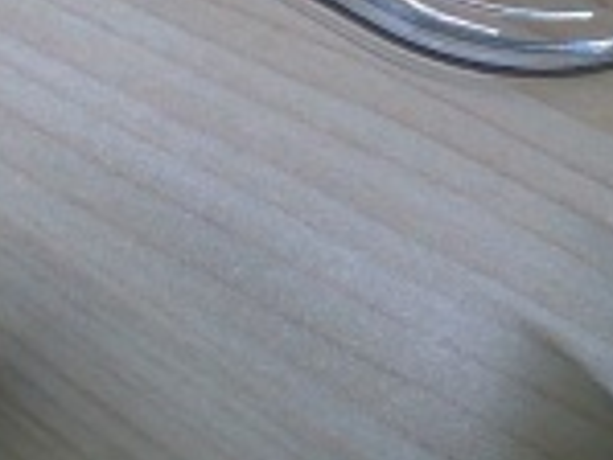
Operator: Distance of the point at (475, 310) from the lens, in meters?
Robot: I'd say 0.116 m.
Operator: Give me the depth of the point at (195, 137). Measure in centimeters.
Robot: It's about 12.1 cm away.
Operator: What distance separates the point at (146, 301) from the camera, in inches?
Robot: Roughly 4.3 in from the viewpoint.
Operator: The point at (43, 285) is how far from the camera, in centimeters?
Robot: 10.9 cm or so.
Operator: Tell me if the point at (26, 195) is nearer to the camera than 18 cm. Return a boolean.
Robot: true
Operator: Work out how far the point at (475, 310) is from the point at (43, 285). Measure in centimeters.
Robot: Estimated: 5.4 cm.
